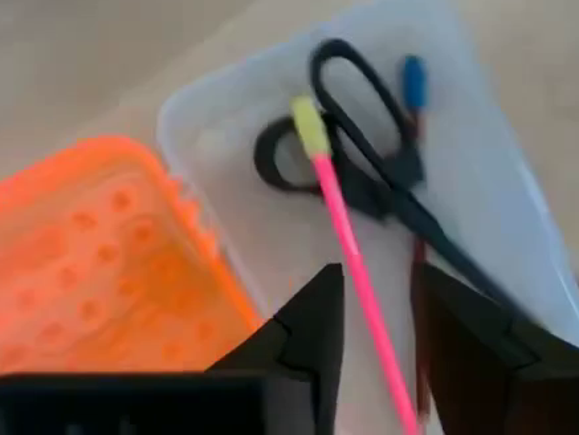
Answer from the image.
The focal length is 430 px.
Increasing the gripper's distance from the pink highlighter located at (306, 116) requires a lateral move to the right.
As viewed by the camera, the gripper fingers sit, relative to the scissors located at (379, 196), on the left.
